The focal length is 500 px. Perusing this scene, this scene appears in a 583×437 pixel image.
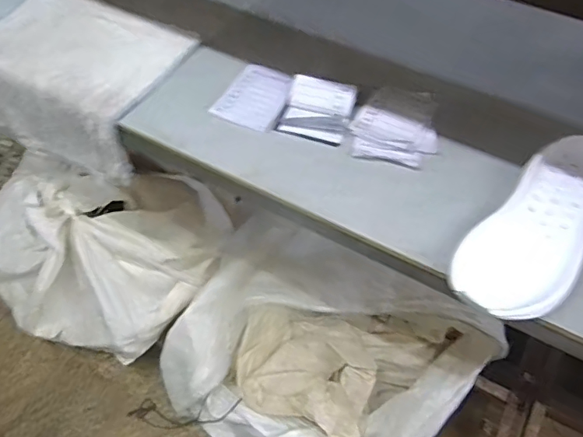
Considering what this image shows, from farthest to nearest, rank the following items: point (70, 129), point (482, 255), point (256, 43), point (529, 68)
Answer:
point (529, 68)
point (256, 43)
point (70, 129)
point (482, 255)

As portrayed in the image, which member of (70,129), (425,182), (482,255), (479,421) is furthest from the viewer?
(479,421)

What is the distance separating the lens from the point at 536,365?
126.8cm

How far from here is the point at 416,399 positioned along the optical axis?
48.79 inches

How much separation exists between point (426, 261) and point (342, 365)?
75.7cm

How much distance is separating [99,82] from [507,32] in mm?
786

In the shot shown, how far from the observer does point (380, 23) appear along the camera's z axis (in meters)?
1.080

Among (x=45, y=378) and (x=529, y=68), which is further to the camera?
(x=45, y=378)

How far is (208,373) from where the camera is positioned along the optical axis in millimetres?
1248

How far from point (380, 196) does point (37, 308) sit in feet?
3.381

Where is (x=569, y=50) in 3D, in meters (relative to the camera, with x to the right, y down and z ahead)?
(0.527, -0.321, 0.965)

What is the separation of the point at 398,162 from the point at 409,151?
2.5 centimetres

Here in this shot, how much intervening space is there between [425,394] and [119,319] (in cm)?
76.3

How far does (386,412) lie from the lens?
49.37 inches

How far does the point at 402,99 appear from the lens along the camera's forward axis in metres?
0.726

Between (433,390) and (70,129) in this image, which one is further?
(433,390)

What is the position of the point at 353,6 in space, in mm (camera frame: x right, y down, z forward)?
(132, -452, 1067)

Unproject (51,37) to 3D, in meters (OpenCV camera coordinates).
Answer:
(-0.378, -0.286, 0.779)

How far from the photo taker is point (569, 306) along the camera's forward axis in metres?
0.565

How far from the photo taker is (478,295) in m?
0.493

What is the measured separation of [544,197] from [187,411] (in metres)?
1.042

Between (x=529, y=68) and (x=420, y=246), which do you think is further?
(x=529, y=68)

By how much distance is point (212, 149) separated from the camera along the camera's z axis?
0.655m
